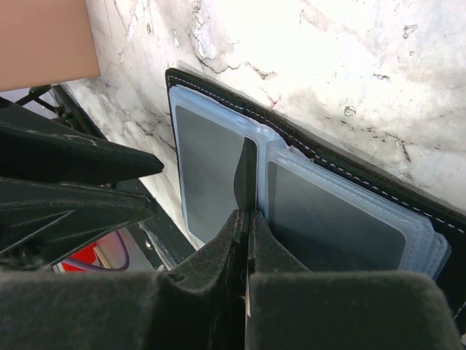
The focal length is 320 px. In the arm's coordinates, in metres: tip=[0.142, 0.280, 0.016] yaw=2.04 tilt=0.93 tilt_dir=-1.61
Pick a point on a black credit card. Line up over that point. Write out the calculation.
Black credit card: at (245, 171)
Spot straight below the gripper: (259, 212)
Offset right in the image ≈ 0.004 m
Offset up in the image ≈ 0.027 m
Image right, in the arm's axes = (cos(yaw), sin(yaw)) = (cos(2.04), sin(2.04)) = (-0.452, 0.892)
Image up, in the arm's axes = (-sin(yaw), cos(yaw)) = (-0.892, -0.452)
Move = offset right × image right + offset up × image up = 0.004 × (-0.452, 0.892) + 0.027 × (-0.892, -0.452) = (-0.026, -0.009) m
Target = tip + move = (0.142, 0.280) + (-0.026, -0.009) = (0.116, 0.271) m
Distance to move = √((-0.026)² + (-0.009)²) = 0.028 m
Lined up to begin with (within 0.02 m)? 0.028 ≥ 0.02, so no
